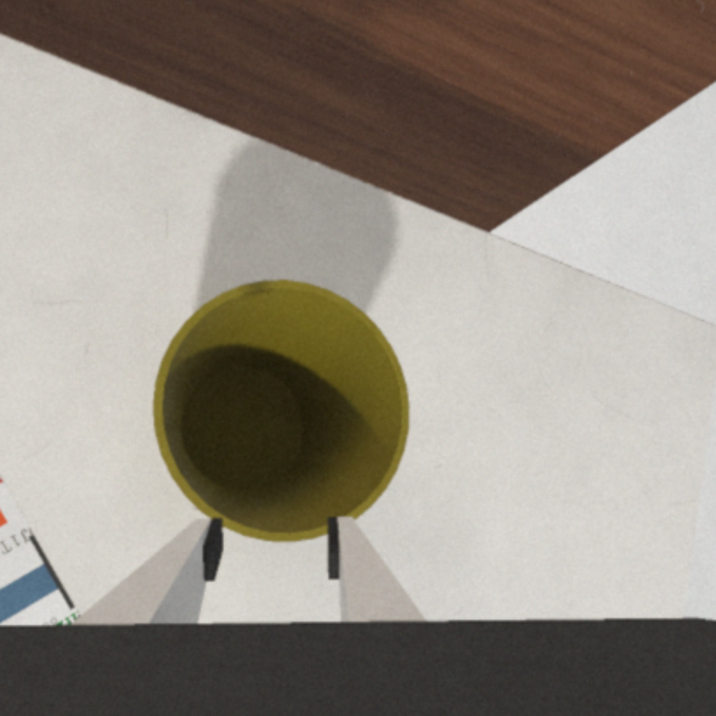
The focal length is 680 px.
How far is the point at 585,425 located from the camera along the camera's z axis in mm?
376

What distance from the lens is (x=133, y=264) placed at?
30.8cm

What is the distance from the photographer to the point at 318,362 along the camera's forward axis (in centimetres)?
28.3

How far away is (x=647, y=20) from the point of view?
0.48 metres

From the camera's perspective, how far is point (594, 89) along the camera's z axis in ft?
1.84

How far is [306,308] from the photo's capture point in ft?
0.82

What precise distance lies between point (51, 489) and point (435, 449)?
0.18 m

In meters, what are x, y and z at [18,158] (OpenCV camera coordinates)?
(-0.152, -0.089, 0.299)

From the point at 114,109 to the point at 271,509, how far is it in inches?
7.95

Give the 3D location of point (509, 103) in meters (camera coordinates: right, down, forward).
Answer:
(0.130, -0.218, 0.599)

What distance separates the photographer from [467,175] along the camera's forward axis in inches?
28.29

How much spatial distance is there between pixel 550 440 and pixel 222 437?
0.18 metres

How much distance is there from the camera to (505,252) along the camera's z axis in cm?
37.8

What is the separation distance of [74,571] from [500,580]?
0.669ft
